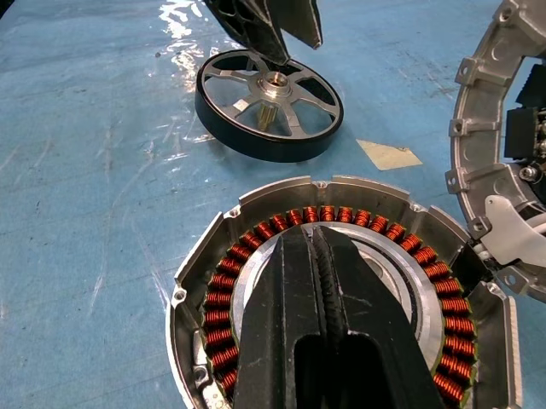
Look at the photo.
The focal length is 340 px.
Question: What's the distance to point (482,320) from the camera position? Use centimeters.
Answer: That's 10.1 cm.

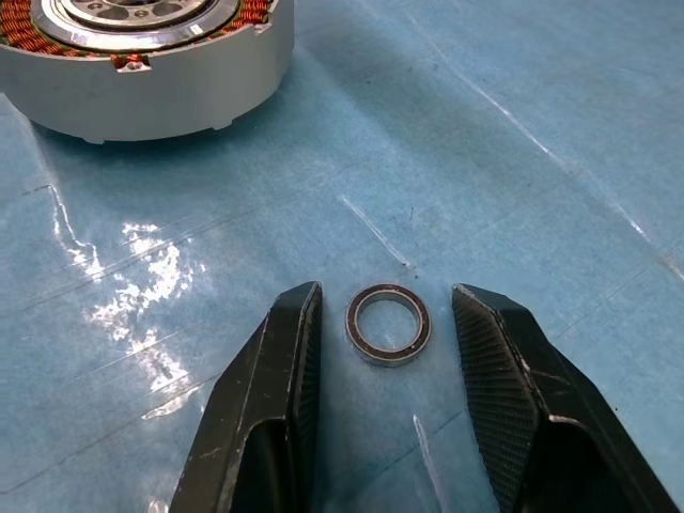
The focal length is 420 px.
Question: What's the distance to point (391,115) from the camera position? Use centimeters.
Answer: That's 15.1 cm.

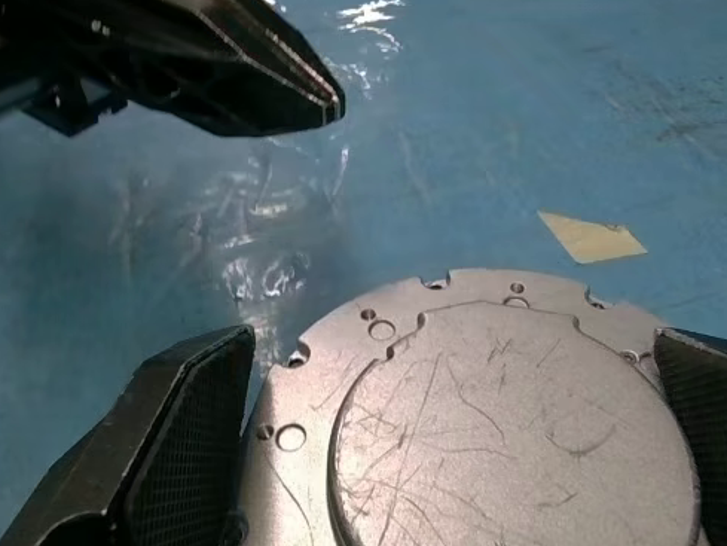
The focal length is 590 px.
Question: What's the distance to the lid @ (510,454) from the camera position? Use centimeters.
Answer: That's 7.9 cm.

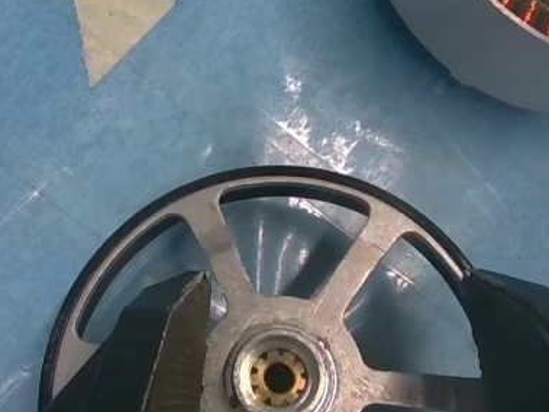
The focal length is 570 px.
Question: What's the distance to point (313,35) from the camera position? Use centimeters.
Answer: That's 14.3 cm.

